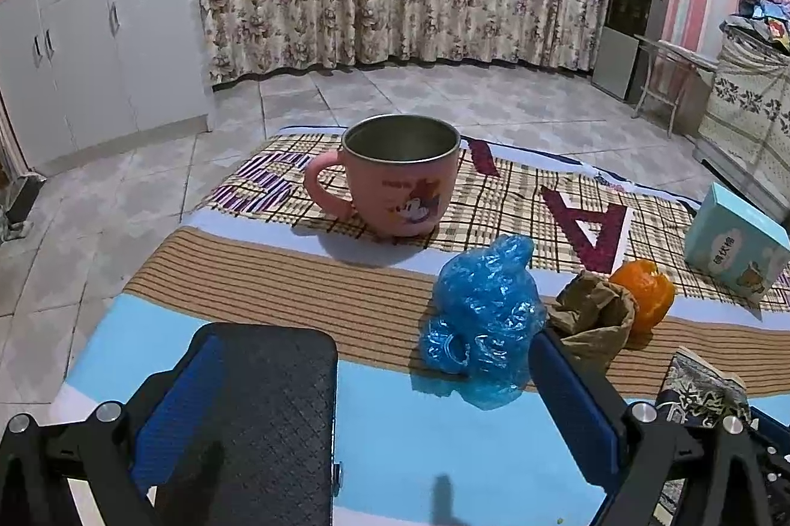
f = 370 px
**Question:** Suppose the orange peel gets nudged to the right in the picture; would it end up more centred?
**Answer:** no

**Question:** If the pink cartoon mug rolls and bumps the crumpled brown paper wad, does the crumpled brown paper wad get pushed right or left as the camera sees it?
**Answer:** right

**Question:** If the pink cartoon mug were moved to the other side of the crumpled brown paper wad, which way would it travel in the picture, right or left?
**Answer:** right

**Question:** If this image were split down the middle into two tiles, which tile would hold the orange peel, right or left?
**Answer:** right

